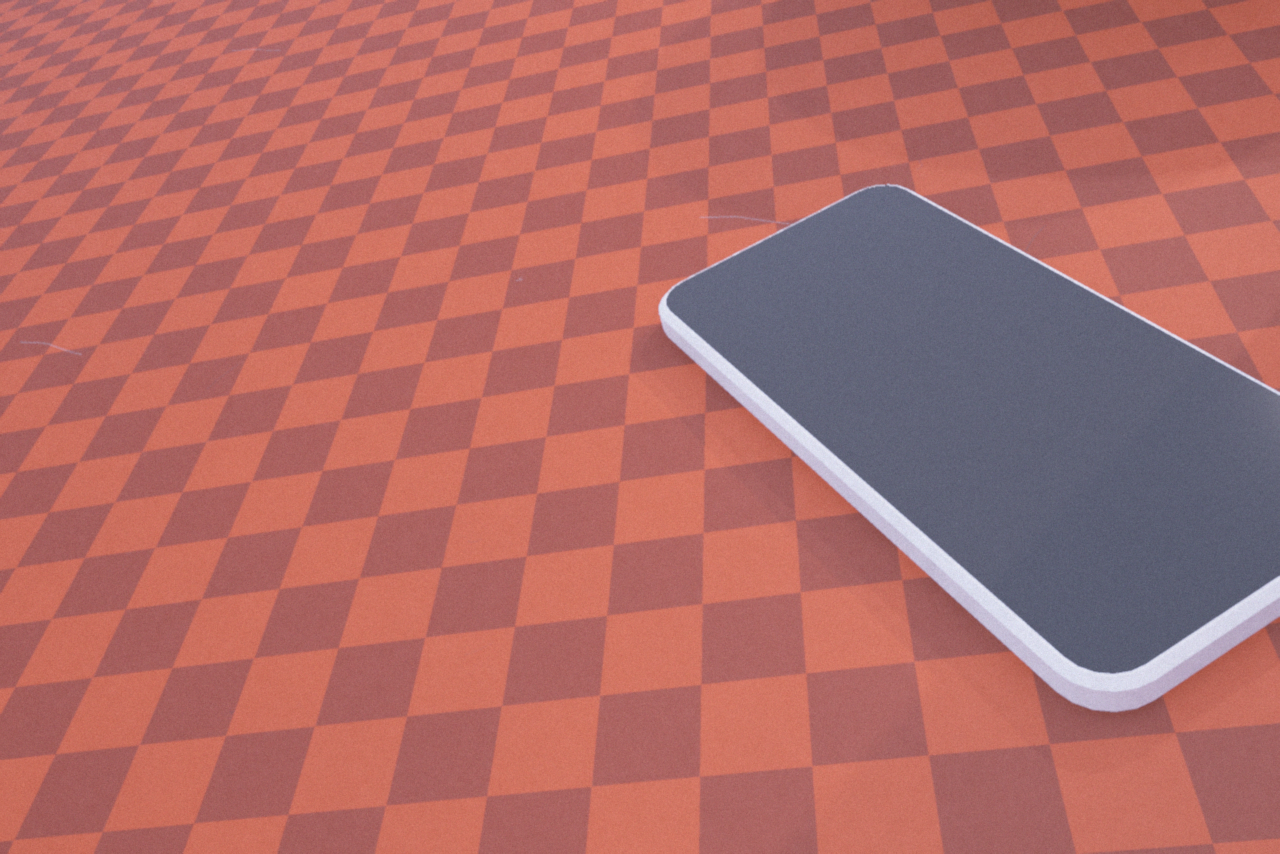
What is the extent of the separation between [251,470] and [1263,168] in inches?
9.62

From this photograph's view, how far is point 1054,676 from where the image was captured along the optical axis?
0.184 meters

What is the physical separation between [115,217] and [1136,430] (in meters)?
0.341

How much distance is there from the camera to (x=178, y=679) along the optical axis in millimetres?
236

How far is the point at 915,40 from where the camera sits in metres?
0.368

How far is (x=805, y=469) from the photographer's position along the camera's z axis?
0.238 m

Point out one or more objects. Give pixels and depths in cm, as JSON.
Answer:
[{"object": "phone", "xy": [1008, 436], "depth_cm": 22.0}]

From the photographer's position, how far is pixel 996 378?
0.762 ft

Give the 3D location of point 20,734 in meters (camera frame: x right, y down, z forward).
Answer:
(-0.121, 0.060, 0.235)

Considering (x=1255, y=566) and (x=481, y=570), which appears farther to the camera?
(x=481, y=570)

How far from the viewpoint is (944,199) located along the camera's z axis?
0.979 ft

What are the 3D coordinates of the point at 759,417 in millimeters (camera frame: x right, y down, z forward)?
(25, -2, 249)

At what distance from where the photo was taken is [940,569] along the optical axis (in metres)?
0.203

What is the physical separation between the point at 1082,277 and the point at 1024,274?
17 millimetres

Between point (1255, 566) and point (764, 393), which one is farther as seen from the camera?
point (764, 393)

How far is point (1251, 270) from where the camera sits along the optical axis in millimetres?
251

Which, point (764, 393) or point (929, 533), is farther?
point (764, 393)
